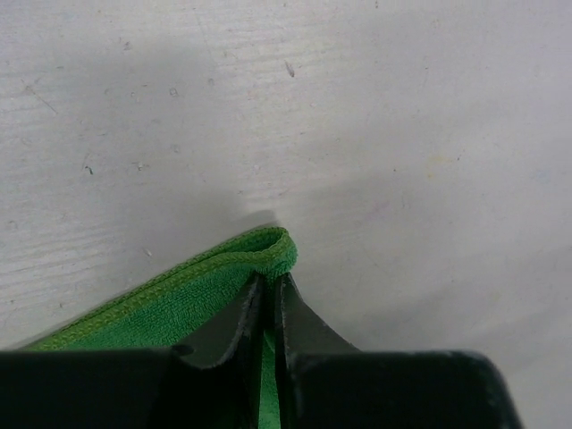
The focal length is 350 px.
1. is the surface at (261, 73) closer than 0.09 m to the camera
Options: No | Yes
No
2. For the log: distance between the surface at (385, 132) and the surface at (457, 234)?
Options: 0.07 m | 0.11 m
0.07 m
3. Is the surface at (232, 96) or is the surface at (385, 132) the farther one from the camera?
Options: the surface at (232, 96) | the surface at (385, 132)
the surface at (385, 132)
